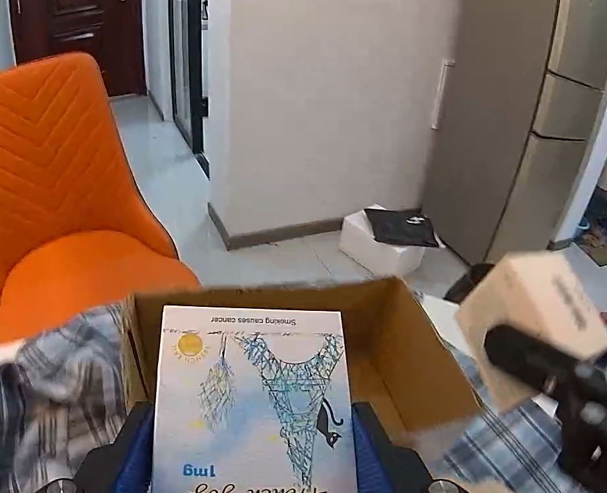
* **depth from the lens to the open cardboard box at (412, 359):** 30.2 centimetres
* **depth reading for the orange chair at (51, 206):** 85.5 centimetres
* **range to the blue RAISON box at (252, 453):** 9.5 centimetres
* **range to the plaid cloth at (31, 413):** 26.1 centimetres
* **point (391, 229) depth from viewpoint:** 155.8 centimetres
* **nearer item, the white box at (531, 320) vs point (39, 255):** the white box at (531, 320)
